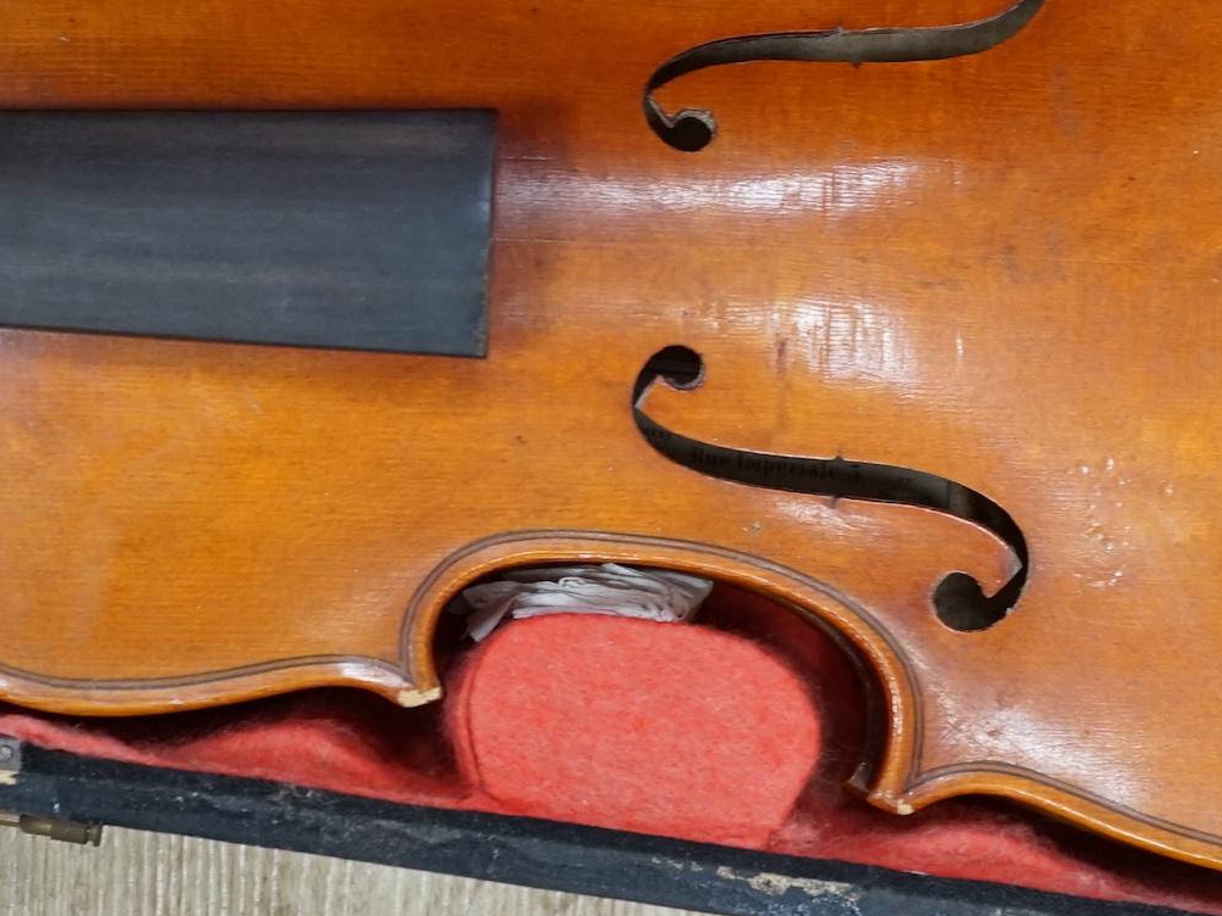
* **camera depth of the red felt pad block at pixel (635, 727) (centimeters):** 41.5
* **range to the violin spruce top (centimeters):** 40.7
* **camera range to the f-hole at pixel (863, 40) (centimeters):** 40.9
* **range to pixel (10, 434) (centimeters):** 42.6
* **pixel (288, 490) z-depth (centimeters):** 42.0
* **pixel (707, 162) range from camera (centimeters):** 40.9
